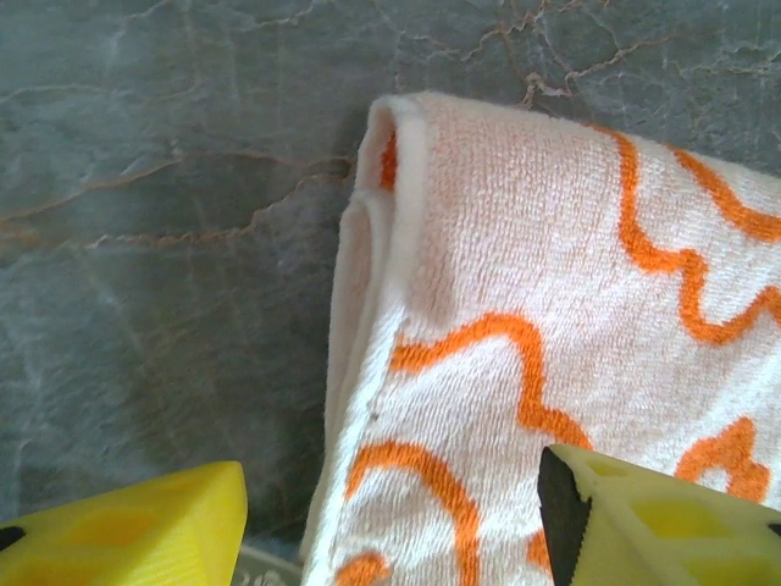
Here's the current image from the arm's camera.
Across and up/down, how far is the towel at (549, 280) from where the TCP is pointing? Use a full sentence.
Relative to where the gripper currently aims, the towel at (549, 280) lies 3.6 cm to the right and 2.7 cm up.
Forward gap along the approach axis between gripper tips and the towel at (549, 280)? Use a full sentence.
The axial distance from the jaws to the towel at (549, 280) is 3.2 cm.
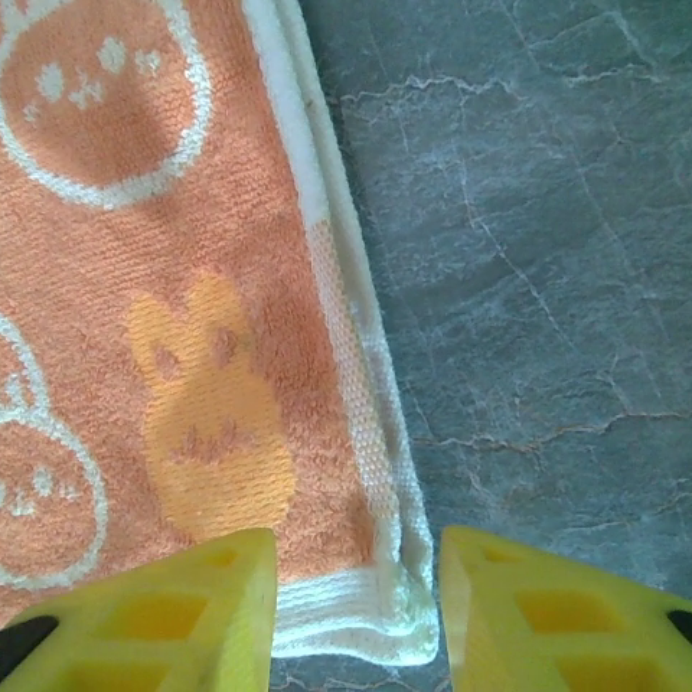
Across and up/down, how far is the towel at (140, 366) from where the TCP is pointing? Use a full sentence.
Relative to where the gripper currently aims, the towel at (140, 366) lies 4.9 cm to the left and 1.2 cm up.
Forward gap along the approach axis between gripper tips and the towel at (140, 366)? Use a full sentence.
The axial distance from the jaws to the towel at (140, 366) is 4.3 cm.
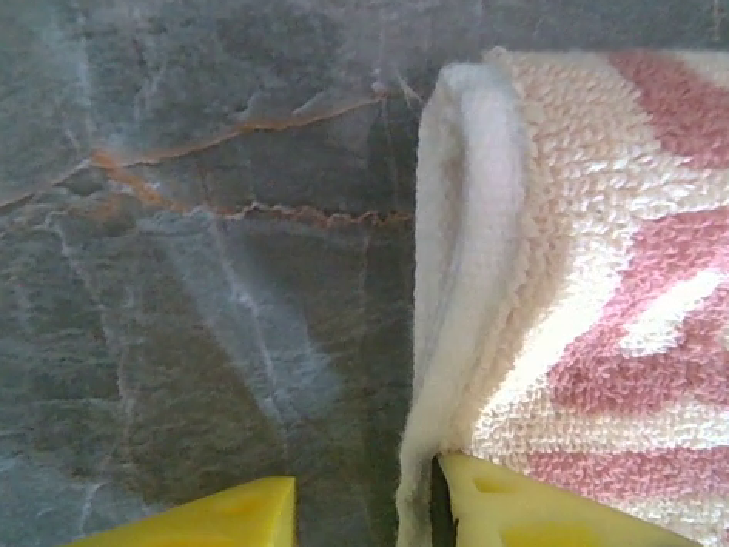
Across and up/down, how far is the towel at (635, 216) from where the TCP is pointing? Use a full sentence.
Relative to where the gripper currently aims, the towel at (635, 216) lies 3.5 cm to the right and 4.4 cm up.
